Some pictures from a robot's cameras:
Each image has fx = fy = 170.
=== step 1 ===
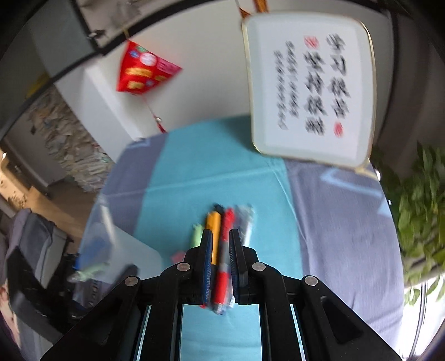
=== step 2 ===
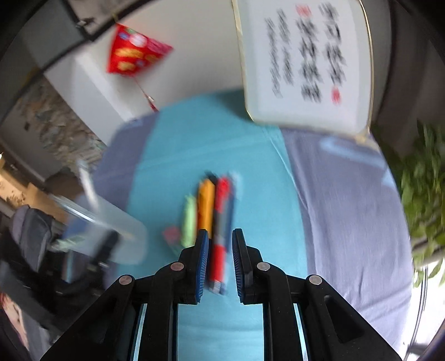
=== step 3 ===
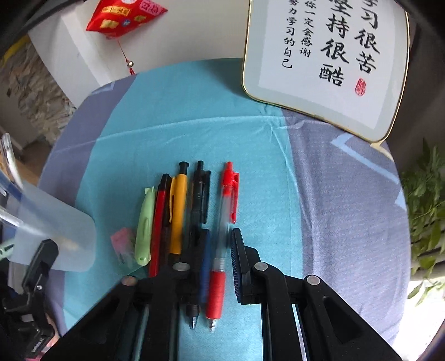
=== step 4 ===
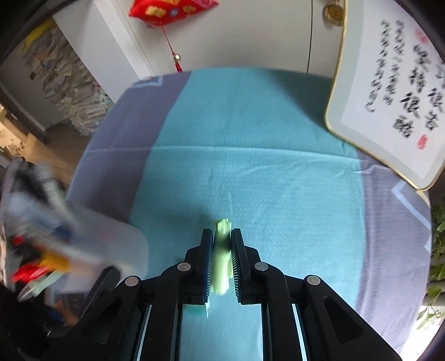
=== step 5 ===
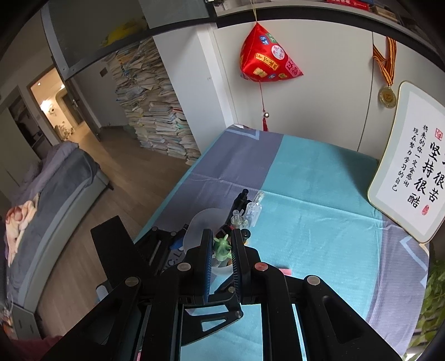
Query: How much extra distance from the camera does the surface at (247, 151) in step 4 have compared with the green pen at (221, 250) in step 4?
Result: About 0.058 m
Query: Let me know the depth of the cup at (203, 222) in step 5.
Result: About 0.194 m
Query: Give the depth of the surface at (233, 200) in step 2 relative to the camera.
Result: About 0.202 m
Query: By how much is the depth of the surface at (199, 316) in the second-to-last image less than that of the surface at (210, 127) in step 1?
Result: 0.246 m
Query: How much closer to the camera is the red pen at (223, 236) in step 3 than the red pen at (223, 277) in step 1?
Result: 0.047 m
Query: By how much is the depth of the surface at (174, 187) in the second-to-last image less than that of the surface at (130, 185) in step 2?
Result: 0.098 m
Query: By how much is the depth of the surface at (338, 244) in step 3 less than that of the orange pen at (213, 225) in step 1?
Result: 0.099 m
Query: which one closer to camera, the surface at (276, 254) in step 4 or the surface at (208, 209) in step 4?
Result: The surface at (276, 254) in step 4
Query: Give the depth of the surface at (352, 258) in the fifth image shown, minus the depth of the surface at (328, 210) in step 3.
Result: 0.065 m
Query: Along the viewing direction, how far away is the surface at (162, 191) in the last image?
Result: About 1.134 m
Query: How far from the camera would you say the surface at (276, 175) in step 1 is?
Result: About 0.243 m
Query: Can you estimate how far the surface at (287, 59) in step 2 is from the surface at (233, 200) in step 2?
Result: About 0.206 m
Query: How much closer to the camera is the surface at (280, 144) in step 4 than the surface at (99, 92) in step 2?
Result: 0.278 m
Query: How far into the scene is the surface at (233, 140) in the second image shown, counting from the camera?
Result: About 0.250 m
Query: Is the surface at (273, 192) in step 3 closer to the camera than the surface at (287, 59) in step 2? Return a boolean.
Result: True
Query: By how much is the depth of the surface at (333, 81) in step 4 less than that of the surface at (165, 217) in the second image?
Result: 0.095 m
